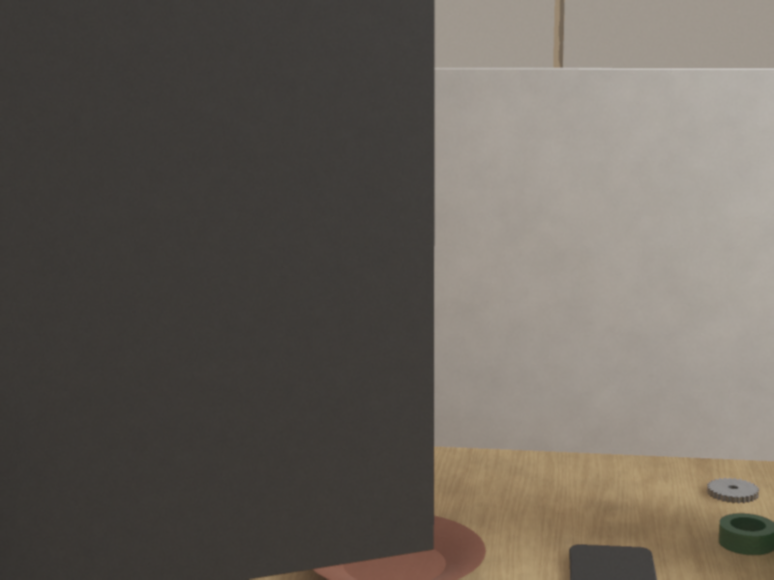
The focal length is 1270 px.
what is distance of the gear located at 732,490 to the camera Answer: 126.2 cm
Tell me the distance from the viewpoint to the spot at 362,577. Answer: 108.9 cm
Can you tell if the spot at 527,70 is more than 80 cm away from the camera? Answer: yes
Work out which of the spot at 610,562 and the spot at 126,380 is closer to the camera. Answer: the spot at 126,380
For the spot at 51,413 and the spot at 612,547, which is farther from the camera? Answer: the spot at 612,547
Give the depth of the spot at 456,492 relative to the camera. Answer: 128.0 cm
